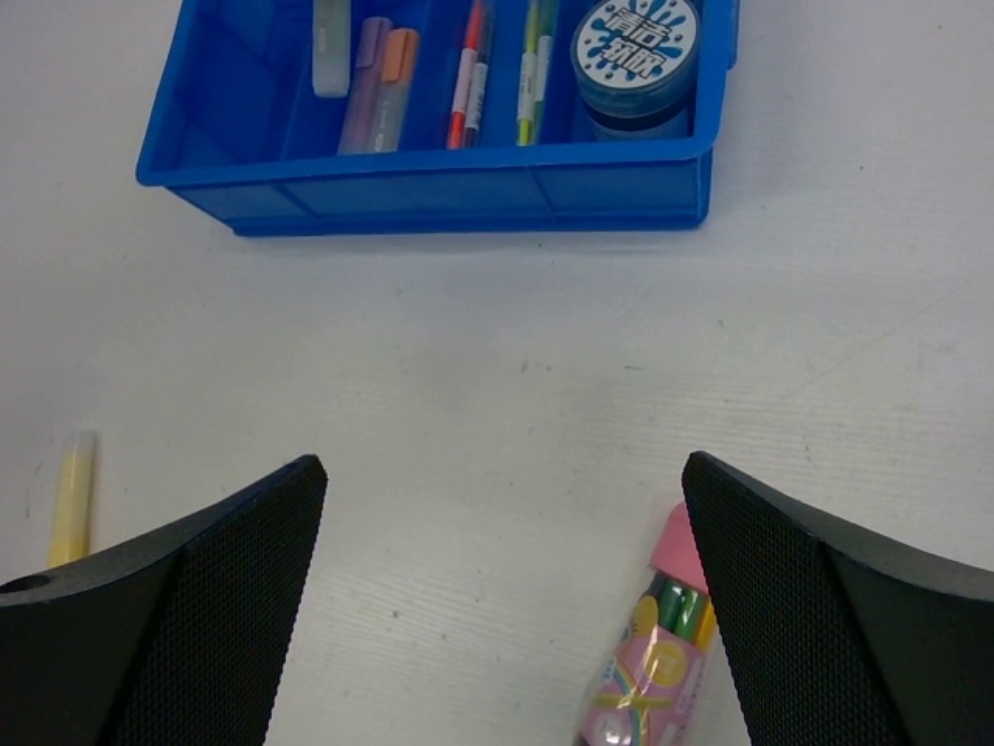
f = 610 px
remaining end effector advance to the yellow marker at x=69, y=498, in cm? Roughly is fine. approximately 13 cm
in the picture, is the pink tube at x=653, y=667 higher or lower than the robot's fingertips lower
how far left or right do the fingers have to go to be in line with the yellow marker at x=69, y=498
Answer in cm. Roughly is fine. left by 31 cm
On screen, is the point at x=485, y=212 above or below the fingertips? above
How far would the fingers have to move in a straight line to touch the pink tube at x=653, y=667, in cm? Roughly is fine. approximately 17 cm
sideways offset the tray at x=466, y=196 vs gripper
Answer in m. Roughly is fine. left by 0.02 m
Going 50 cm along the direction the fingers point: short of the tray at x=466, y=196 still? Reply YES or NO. NO
